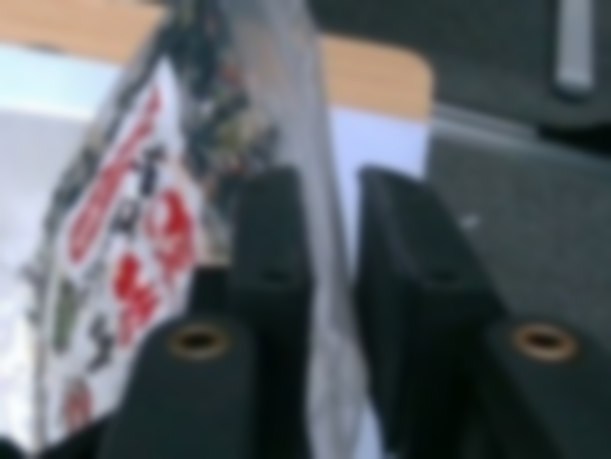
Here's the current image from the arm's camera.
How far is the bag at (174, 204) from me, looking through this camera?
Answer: 0.6 feet
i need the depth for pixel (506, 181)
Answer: 4.2 feet
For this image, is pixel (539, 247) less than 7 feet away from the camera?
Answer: yes
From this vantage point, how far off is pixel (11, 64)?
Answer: 1.4 feet
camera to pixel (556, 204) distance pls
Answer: 4.1 feet
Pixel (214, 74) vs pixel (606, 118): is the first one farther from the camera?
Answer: no
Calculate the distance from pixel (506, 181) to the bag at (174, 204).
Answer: 3.8 feet
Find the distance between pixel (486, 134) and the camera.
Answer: 4.4 feet
